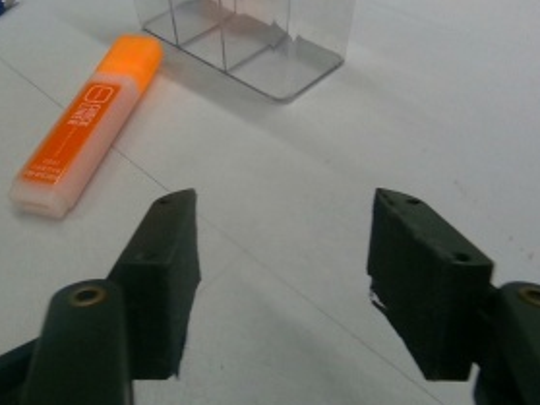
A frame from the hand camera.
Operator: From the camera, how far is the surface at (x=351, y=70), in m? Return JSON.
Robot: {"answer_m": 0.240}
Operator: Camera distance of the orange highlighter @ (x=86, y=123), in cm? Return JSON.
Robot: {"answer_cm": 18.5}
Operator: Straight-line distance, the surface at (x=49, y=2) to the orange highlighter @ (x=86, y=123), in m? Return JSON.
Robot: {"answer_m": 0.176}
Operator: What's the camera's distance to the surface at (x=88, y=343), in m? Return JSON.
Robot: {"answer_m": 0.057}
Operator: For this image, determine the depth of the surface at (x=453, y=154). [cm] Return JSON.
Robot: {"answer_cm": 19.9}
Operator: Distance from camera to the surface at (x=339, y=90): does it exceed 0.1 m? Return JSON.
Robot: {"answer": true}
